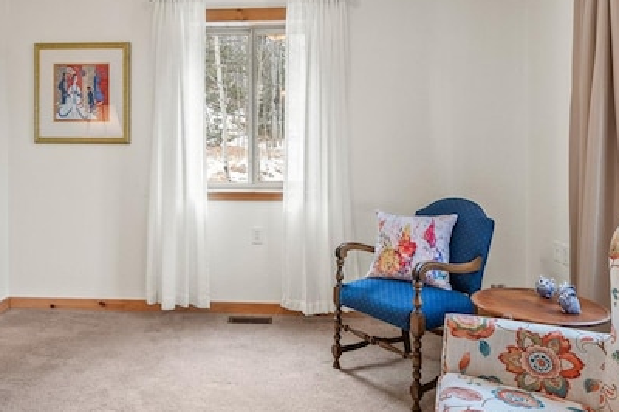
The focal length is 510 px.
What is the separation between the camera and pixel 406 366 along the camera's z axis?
2.97 metres

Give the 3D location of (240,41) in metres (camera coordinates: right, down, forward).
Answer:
(-0.51, -1.21, 3.64)

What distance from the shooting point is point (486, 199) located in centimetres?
374

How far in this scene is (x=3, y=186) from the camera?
11.5ft

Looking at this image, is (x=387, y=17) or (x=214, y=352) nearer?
(x=214, y=352)

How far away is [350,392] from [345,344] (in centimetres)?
61

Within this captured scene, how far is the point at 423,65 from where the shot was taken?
363 cm

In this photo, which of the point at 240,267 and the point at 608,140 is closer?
the point at 608,140

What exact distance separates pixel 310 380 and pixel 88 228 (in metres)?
1.98

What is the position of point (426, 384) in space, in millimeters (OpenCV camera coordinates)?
(536, 838, 2577)

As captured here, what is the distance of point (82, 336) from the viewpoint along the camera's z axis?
313 centimetres

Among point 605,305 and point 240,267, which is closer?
point 605,305

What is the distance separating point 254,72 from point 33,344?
2.33m

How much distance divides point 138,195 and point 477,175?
7.88 ft

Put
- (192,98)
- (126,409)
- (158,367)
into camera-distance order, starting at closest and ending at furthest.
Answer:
(126,409) < (158,367) < (192,98)

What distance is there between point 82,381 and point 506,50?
11.0ft

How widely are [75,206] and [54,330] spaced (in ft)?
2.94

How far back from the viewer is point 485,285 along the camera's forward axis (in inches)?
150

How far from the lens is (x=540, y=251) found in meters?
3.57

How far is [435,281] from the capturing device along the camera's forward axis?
2.84 meters

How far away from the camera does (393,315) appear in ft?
8.54

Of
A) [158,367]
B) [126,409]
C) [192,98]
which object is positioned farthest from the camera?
[192,98]

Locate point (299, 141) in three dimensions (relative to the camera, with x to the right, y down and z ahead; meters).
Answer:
(-0.08, -0.44, 3.50)
